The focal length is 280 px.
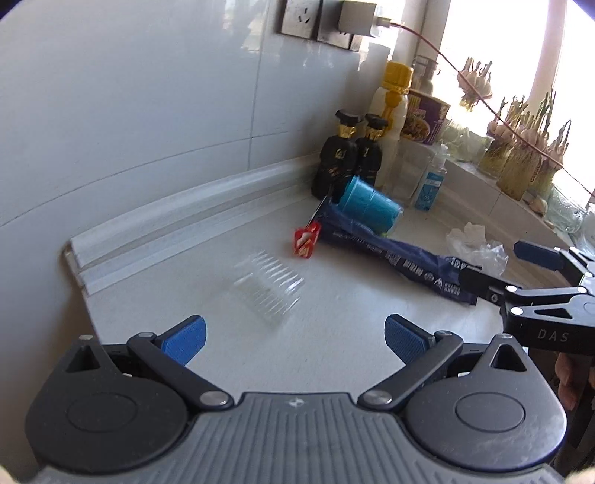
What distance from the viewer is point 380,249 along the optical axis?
33.5 centimetres

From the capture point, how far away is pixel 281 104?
1.085 feet

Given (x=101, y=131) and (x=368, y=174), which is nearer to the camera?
(x=101, y=131)

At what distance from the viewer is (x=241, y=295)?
0.927 ft

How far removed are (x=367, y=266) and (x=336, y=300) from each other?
7.7 centimetres

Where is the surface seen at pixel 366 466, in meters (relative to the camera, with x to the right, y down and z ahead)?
(0.013, 0.039, 0.039)

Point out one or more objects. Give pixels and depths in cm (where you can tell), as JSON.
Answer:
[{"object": "clear ribbed plastic tray", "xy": [270, 289]}, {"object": "white counter", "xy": [335, 335], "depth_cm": 26.2}, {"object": "small red wrapper", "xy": [307, 240], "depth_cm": 33.1}, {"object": "tipped blue cup", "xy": [372, 207], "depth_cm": 36.7}, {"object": "long dark blue wrapper", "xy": [402, 261], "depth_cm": 33.2}]

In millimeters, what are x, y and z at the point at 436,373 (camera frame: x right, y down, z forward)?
(41, 35, 69)

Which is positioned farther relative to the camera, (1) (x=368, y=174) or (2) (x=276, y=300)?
(1) (x=368, y=174)

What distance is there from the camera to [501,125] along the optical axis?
0.374 m

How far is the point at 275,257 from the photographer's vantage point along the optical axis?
0.335 metres

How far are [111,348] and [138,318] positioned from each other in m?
0.183

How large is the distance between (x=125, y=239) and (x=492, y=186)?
569 mm

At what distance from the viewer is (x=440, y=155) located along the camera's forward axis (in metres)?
0.416

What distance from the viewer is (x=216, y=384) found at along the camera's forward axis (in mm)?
207

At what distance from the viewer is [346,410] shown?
0.055m

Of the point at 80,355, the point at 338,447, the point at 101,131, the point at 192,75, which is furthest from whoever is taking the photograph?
the point at 192,75

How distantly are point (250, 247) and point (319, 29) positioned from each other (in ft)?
0.982
